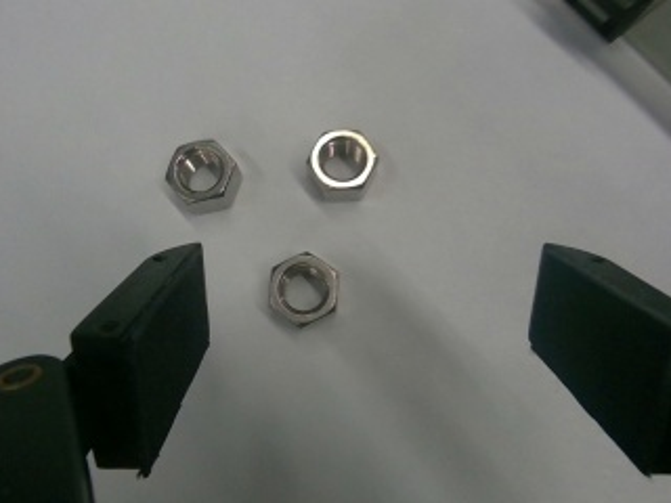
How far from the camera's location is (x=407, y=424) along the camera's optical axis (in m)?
0.139

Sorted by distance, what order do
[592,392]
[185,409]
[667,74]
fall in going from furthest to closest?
[667,74] → [185,409] → [592,392]

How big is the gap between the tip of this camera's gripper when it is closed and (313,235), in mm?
44

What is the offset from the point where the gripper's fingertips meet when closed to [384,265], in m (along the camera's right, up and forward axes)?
(0.010, 0.004, 0.037)

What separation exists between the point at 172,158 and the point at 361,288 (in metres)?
0.073

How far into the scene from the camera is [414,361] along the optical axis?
14.3 cm

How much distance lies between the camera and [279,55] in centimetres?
16.6

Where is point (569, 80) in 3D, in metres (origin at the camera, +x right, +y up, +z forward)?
(0.084, 0.061, 0.165)

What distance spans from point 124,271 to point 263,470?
77 millimetres

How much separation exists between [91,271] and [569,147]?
0.551 feet

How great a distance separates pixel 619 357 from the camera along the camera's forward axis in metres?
0.076

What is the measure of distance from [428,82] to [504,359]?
0.324ft

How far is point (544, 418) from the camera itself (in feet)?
0.460

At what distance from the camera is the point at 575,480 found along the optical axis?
0.136 metres

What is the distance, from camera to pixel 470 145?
0.521 ft

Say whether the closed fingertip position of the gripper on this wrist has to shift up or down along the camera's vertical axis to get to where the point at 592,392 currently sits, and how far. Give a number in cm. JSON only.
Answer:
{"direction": "down", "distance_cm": 1.7}

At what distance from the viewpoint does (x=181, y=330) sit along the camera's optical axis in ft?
0.275

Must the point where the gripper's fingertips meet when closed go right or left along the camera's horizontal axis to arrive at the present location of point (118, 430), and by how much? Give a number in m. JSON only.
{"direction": "left", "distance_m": 0.039}

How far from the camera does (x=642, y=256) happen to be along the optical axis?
15.1 cm

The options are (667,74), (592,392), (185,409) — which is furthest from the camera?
(667,74)

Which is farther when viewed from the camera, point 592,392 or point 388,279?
point 388,279

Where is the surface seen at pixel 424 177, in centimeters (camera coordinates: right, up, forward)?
(3.0, 2.5, 15.6)

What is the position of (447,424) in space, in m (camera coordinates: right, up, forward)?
(0.034, -0.053, 0.140)

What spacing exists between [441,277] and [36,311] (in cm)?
13.2

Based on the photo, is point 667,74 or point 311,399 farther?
point 667,74

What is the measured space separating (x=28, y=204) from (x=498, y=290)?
0.161 m

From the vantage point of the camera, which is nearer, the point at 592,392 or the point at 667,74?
the point at 592,392
